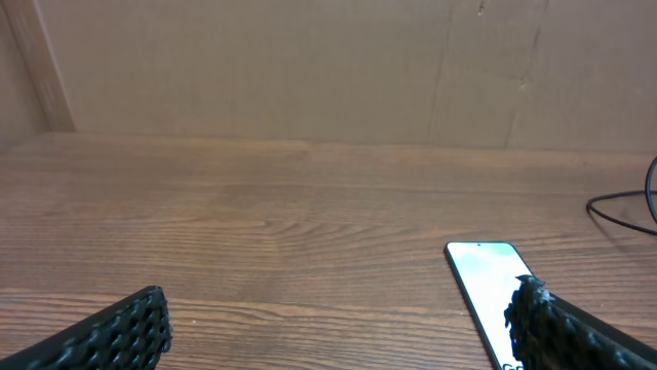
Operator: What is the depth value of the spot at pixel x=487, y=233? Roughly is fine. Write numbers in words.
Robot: Forty centimetres.
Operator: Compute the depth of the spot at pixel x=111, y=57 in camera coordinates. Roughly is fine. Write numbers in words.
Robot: Fifty-seven centimetres.
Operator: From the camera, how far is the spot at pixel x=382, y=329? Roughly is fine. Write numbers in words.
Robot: Twenty-eight centimetres.
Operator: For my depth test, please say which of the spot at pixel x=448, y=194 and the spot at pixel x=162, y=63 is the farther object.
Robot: The spot at pixel x=162, y=63.
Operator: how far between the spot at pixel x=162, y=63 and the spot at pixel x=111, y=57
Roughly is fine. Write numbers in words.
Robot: Nine centimetres.
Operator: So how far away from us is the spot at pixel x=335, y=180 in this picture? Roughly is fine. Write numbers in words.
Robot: Fifty centimetres.
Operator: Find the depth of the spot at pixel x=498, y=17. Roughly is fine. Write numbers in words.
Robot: Fifty-two centimetres.
